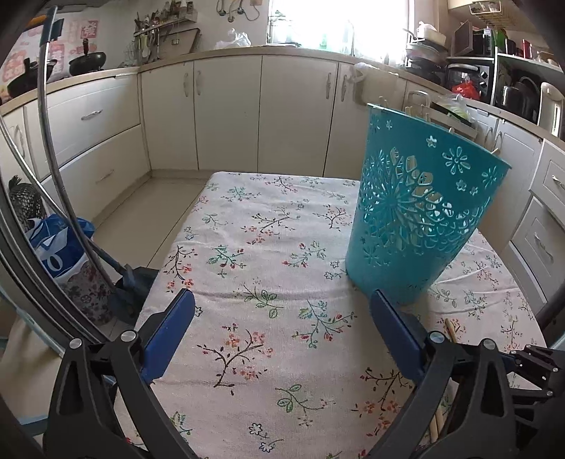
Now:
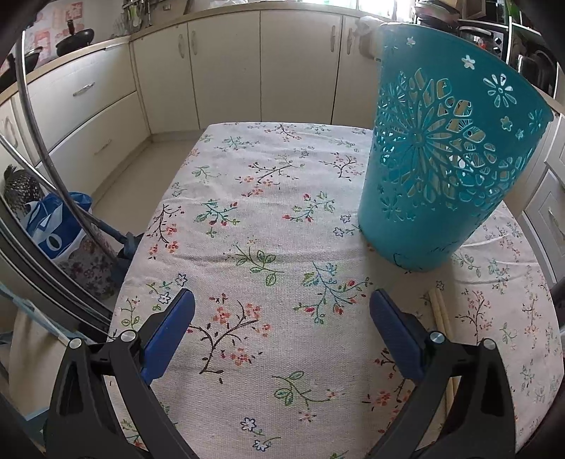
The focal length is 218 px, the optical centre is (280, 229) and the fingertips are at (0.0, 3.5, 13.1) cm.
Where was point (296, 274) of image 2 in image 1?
[294, 309]
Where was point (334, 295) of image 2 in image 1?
[324, 326]
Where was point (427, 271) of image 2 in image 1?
[404, 305]
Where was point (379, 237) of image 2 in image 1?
[362, 278]
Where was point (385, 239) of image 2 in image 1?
[367, 279]
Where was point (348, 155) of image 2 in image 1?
[339, 207]
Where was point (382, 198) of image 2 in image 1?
[364, 248]
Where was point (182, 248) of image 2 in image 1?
[197, 285]
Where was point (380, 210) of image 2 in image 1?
[362, 257]
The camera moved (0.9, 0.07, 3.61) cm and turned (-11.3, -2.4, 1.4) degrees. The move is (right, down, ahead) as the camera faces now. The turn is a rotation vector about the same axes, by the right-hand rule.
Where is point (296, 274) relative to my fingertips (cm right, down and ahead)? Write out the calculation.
Same point in image 1: (294, 309)
Lens distortion: too large to triangulate
Depth ≈ 14.8 cm
Right of the camera = (x - centre x) · depth / focal length = (296 - 280) · 14.8 / 218 = 1.1 cm
Down from the camera = (y - centre y) · depth / focal length = (274 - 229) · 14.8 / 218 = 3.1 cm
Offset = (right, down, depth) - fingertips = (1.1, 3.1, 14.8) - (0.0, 3.5, 13.1) = (1.1, -0.4, 1.7) cm
Between the fingers? no
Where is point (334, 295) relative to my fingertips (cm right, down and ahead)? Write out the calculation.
Same point in image 1: (324, 326)
Lens distortion: too large to triangulate
Depth ≈ 13.8 cm
Right of the camera ≈ 3.6 cm
Down from the camera ≈ 4.4 cm
Offset = (right, down, depth) - fingertips = (3.6, 4.4, 13.8) - (0.0, 3.5, 13.1) = (3.6, 0.9, 0.7) cm
Between the fingers? maybe
